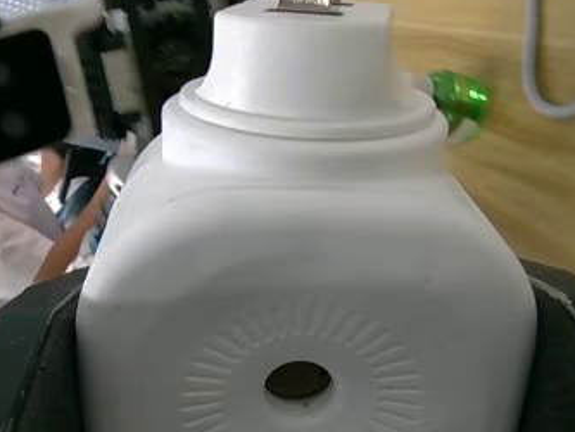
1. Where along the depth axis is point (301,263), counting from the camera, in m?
Approximately 0.075 m
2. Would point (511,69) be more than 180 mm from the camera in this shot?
Yep
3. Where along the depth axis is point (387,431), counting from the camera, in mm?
Approximately 86 mm
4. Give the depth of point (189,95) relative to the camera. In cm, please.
Approximately 8.5 cm
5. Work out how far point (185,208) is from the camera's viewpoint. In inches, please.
Approximately 2.9 in
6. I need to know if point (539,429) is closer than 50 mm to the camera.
Nope
